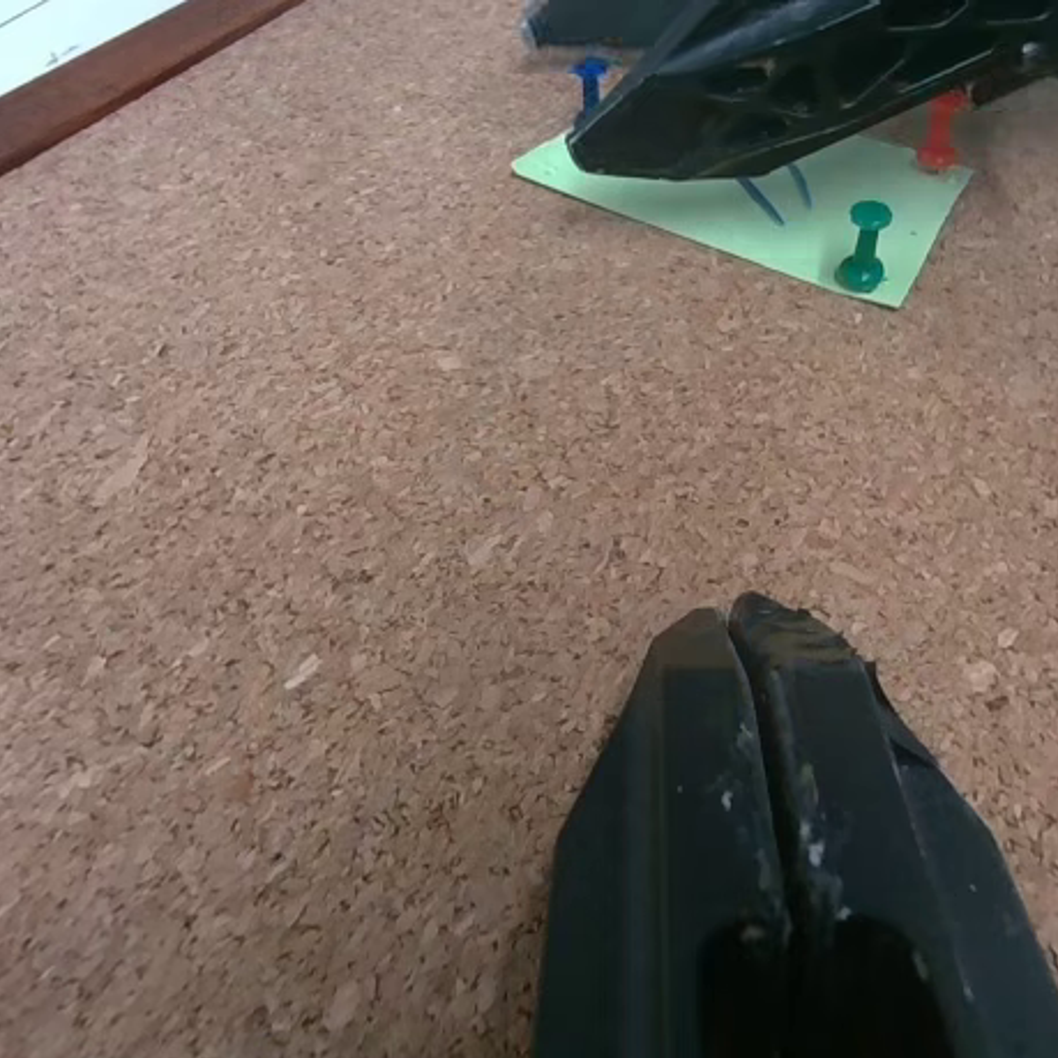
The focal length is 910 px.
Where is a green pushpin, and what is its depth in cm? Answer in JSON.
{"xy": [860, 270], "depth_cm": 14.8}
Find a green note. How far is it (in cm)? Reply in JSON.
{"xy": [708, 213], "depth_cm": 16.2}
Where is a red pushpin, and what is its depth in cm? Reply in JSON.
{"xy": [939, 155], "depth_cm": 17.2}
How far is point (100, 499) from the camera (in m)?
0.12
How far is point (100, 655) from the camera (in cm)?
10.1
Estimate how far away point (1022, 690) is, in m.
0.10
